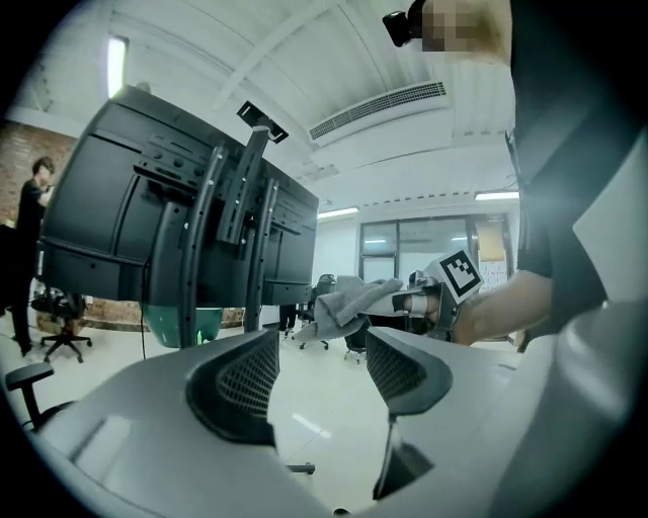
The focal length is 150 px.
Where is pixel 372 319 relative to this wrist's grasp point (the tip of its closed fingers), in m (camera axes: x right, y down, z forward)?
(0.059, 0.034, 0.086)

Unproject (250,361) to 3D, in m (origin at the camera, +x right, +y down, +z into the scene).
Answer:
(-0.035, 0.051, 0.061)

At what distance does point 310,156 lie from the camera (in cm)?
173.9

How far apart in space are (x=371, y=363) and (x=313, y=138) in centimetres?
193.8

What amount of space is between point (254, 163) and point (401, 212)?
3.714 meters

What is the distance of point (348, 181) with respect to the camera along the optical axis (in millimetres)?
2744

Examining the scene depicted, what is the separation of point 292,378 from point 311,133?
2.728m

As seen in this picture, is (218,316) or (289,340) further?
(289,340)

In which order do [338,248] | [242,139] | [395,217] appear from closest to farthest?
[242,139], [395,217], [338,248]

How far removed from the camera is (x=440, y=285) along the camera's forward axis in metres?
0.164

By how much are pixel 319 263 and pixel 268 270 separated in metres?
3.778

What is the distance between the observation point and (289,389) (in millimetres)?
1235

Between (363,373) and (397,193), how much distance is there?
3.309m

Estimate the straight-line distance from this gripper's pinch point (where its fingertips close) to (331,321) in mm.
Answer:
71

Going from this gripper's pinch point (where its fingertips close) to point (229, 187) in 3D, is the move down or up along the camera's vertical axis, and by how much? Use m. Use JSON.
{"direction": "up", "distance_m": 0.281}

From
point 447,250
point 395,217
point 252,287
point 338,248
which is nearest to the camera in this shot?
point 252,287

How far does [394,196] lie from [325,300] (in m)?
3.603

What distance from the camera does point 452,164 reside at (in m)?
1.764

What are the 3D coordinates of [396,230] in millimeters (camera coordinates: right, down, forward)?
(1855, -654, 3639)

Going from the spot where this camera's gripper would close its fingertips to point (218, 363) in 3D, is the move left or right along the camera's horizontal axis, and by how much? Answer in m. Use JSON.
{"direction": "left", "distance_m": 0.048}

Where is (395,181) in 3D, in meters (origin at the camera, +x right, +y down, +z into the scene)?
(1.355, -1.399, 2.558)

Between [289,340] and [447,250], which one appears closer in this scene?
[289,340]

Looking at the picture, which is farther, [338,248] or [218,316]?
[338,248]

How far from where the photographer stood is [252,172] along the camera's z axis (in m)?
0.500

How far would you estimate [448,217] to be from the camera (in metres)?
2.961

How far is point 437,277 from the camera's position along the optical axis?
0.175 meters

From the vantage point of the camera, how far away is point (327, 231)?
4.532m
